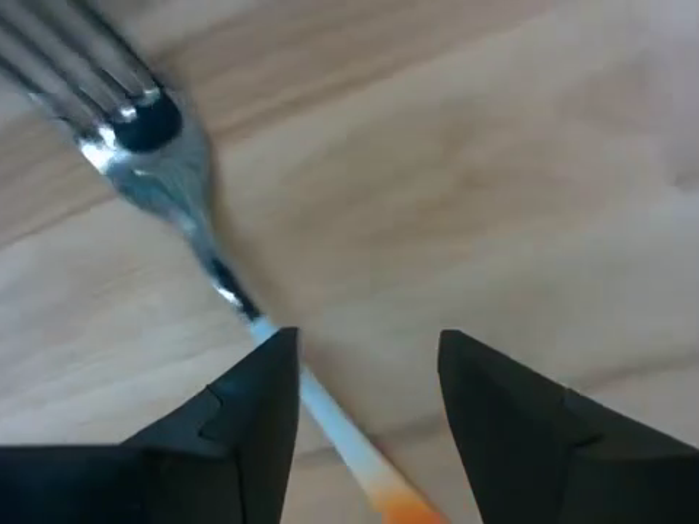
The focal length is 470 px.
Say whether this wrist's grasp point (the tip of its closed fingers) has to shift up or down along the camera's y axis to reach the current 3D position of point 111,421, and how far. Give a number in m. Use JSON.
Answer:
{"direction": "down", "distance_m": 0.025}

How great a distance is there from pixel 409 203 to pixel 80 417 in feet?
0.362

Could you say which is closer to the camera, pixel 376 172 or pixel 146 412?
pixel 376 172

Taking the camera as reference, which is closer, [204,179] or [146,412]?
[204,179]

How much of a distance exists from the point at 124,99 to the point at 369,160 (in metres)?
0.055

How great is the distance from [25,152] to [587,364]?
5.60 inches

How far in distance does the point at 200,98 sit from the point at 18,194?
5.2 centimetres

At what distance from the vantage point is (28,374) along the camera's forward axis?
0.415 ft

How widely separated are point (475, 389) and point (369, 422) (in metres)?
0.048

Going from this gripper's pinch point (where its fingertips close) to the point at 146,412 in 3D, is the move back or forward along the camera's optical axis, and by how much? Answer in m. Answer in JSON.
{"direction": "forward", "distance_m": 0.019}

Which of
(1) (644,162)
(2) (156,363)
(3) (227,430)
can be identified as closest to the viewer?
(3) (227,430)

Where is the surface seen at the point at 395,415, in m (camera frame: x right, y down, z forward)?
(0.012, 0.041, 0.124)

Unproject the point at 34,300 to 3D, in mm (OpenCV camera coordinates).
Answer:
(-82, 10, 118)

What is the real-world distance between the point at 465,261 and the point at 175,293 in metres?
0.070

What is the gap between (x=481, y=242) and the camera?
107mm

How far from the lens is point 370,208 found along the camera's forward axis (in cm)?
10.6

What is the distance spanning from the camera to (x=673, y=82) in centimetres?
9.4

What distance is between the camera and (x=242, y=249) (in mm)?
111

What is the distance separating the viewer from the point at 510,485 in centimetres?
7.4

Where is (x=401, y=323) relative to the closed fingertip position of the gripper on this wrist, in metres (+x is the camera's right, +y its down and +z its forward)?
(0.008, -0.005, 0.005)

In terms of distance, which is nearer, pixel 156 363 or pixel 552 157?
pixel 552 157

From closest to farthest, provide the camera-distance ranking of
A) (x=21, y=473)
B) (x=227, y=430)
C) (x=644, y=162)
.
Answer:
(x=21, y=473) → (x=227, y=430) → (x=644, y=162)

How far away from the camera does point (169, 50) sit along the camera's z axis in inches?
3.79

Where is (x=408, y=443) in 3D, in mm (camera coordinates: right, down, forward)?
(16, 49, 128)

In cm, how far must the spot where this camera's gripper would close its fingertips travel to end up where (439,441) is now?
3.8

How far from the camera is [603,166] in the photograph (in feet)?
0.330

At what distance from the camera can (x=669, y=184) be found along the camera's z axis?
0.332 feet
